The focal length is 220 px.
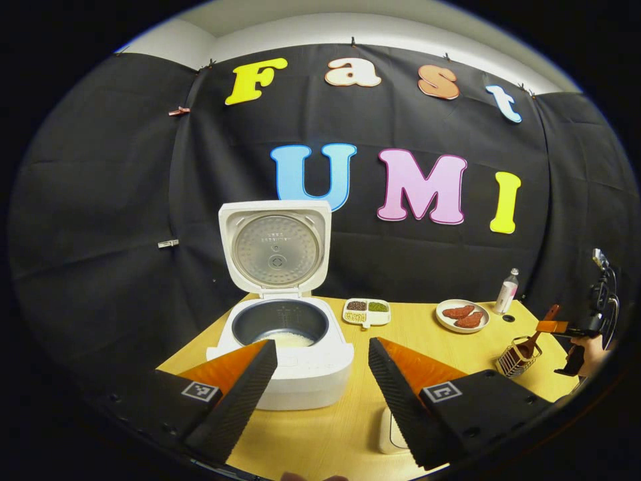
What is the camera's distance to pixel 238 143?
0.738 m

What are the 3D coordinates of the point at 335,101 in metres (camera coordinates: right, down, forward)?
(0.057, -0.606, 0.652)

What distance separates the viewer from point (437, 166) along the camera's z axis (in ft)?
2.103

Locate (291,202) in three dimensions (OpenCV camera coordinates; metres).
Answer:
(-0.058, -0.087, 0.413)

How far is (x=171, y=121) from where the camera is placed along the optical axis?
67.0 cm

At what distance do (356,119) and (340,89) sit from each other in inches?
6.88

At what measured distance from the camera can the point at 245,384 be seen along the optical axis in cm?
8.0

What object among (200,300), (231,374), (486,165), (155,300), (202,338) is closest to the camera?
(231,374)

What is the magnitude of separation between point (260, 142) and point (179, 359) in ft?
2.822

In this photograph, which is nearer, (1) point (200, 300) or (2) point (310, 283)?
(2) point (310, 283)

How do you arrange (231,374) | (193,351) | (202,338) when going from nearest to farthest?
(231,374)
(193,351)
(202,338)

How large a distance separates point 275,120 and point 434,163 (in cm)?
62.5

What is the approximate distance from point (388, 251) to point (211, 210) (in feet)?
2.430

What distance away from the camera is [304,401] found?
25.1 centimetres

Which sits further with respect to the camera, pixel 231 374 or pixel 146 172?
pixel 146 172

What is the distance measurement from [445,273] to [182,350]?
934mm

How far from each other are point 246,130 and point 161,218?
1.877ft

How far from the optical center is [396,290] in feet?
2.541

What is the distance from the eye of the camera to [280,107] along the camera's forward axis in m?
0.681

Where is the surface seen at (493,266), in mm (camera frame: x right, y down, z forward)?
(729, 118, 677)

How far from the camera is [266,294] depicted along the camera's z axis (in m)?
0.492

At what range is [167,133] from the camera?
0.684 m

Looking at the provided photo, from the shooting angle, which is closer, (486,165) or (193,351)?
(193,351)
